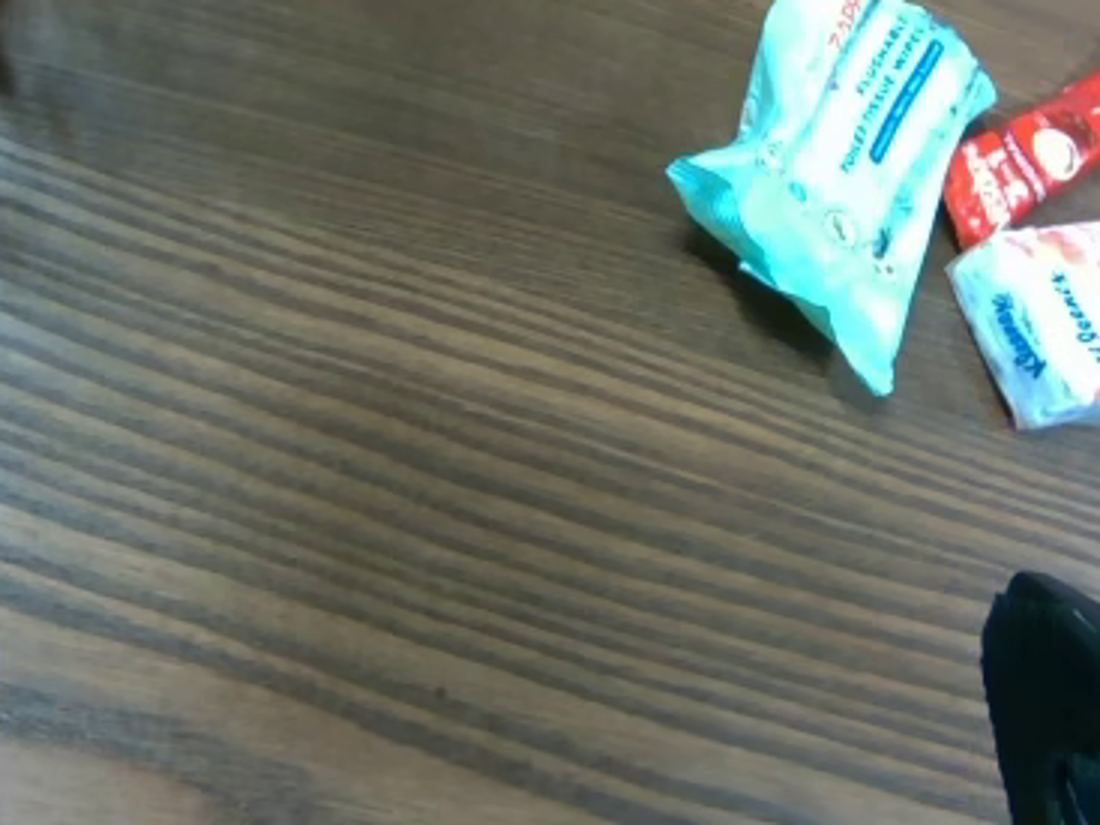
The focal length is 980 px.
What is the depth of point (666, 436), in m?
0.254
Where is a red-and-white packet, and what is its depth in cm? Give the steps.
Position in the image: (1017, 163)
Opposite edges: (1056, 97), (1097, 163)
Span in pixels = sqrt((1097 - 1056)^2 + (163 - 97)^2) = 78 px
Real span: about 2.6 cm
Depth = focal length * real span / span in pixels = 980 * 2.6 / 78 = 32.7 cm
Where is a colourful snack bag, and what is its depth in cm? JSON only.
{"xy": [819, 193], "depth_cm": 25.8}
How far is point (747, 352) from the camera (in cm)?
27.1
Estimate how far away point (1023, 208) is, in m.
0.307
